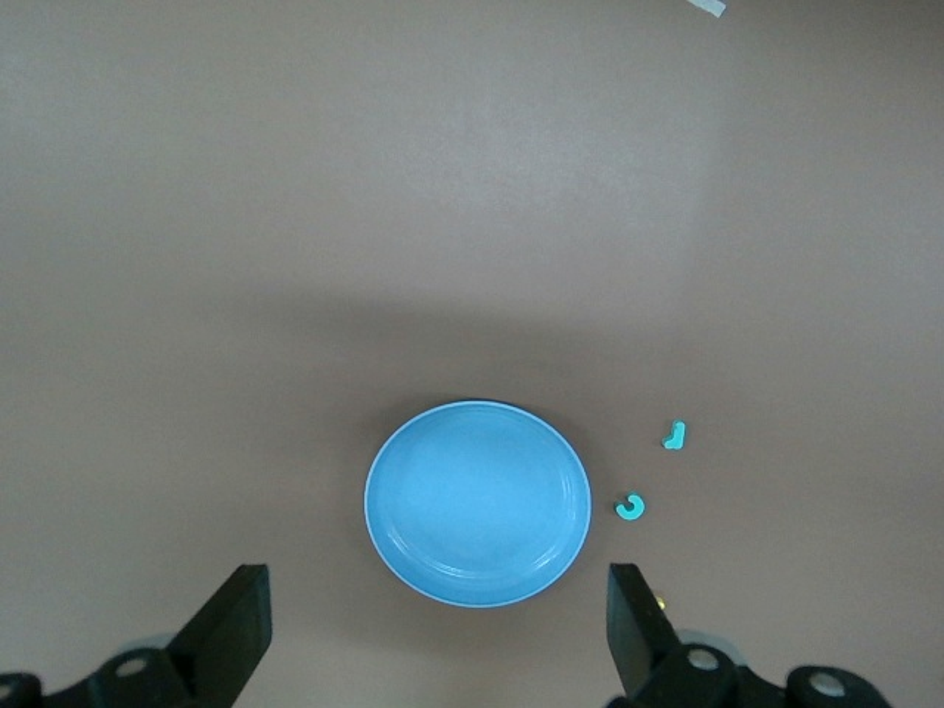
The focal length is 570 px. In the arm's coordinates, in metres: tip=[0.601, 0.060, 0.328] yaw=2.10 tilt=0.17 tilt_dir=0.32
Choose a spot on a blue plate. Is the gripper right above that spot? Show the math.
Blue plate: pixel (477, 494)
Spot straight below the gripper: (478, 334)
Error right in the picture: about -0.003 m
Error up in the picture: about -0.145 m
Picture right, in the arm's axes = (cos(yaw), sin(yaw)) = (cos(2.10), sin(2.10)) = (-0.505, 0.863)
Picture up, in the arm's axes = (-sin(yaw), cos(yaw)) = (-0.863, -0.505)
Move = error right * picture right + error up * picture up = -0.003 * (-0.505, 0.863) + (-0.145) * (-0.863, -0.505) = (0.127, 0.071) m
Goal = tip + move = (0.601, 0.060) + (0.127, 0.071) = (0.728, 0.131) m
Length of the move = sqrt(0.127^2 + 0.071^2) = 0.145 m
Lined up (within 0.02 m)? 0.145 >= 0.02, so no
